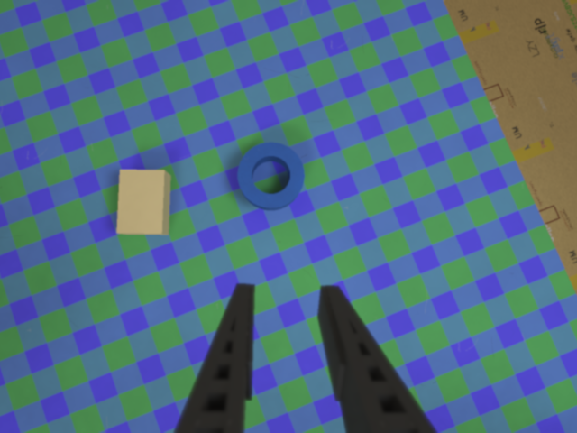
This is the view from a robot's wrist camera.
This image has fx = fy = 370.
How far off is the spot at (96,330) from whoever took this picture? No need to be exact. Approx. 31 centimetres
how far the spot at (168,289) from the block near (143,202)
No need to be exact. Approx. 8 centimetres
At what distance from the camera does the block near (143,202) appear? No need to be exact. Approx. 30 centimetres
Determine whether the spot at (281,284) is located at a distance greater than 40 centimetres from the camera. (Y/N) N
